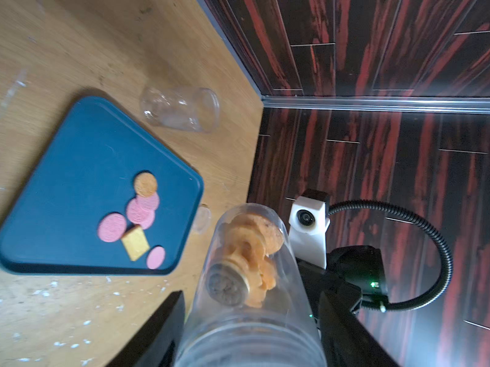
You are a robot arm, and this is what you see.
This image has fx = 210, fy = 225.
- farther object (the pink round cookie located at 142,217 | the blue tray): pink round cookie
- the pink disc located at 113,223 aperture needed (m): 0.040
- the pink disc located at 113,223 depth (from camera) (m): 0.329
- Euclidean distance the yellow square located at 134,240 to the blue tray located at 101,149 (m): 0.153
